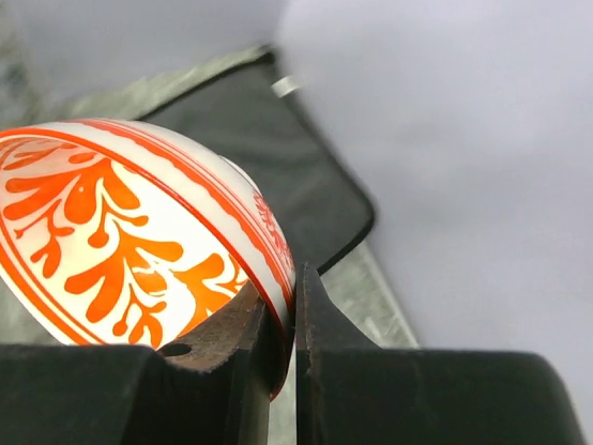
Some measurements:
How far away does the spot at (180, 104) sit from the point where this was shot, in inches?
20.5 in

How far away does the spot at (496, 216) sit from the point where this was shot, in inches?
15.0 in

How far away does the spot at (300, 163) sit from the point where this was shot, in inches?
21.6 in

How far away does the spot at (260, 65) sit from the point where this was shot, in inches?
22.4 in

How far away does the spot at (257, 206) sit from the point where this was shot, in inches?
4.7 in

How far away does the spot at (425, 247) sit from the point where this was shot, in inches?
19.2 in

